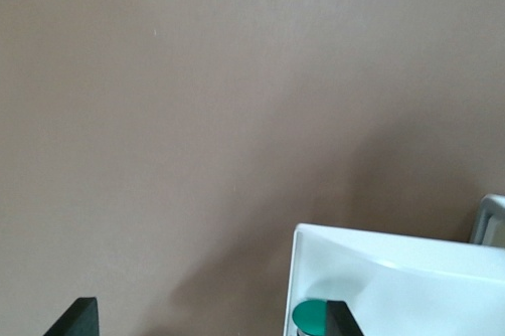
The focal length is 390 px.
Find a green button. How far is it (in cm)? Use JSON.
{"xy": [309, 315], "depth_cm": 28.5}
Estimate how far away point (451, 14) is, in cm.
31.3
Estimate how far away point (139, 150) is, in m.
0.40
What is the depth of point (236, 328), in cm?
44.1
